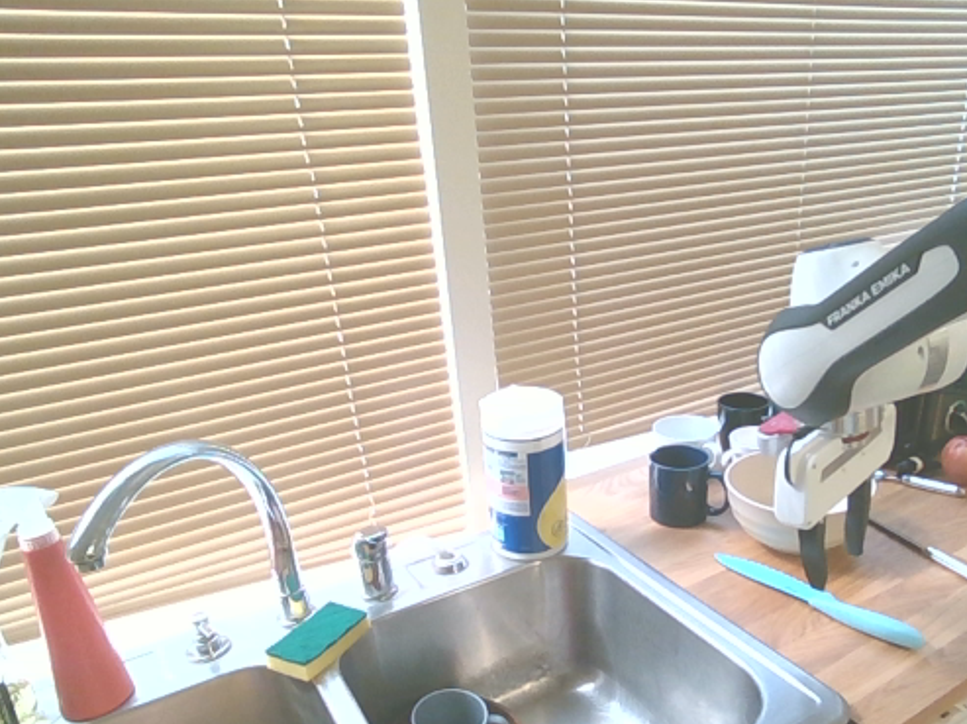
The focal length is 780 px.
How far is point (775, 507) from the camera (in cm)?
75.0
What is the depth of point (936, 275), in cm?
49.6
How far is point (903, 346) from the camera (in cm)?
54.3
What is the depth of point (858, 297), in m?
0.552
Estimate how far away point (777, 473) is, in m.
0.740
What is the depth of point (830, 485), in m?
0.760
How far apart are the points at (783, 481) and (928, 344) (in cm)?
18.1
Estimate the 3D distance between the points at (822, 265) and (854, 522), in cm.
30.6
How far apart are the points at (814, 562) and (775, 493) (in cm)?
10.5
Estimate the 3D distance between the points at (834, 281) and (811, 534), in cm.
25.0
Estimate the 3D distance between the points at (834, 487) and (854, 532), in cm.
12.2
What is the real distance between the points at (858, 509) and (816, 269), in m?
0.286
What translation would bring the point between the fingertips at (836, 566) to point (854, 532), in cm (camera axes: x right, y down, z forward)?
2.5, -3.4, 1.6
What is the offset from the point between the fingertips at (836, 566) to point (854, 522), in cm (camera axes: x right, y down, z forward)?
2.3, -4.6, 1.1
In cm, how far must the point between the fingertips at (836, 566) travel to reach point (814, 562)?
6.4
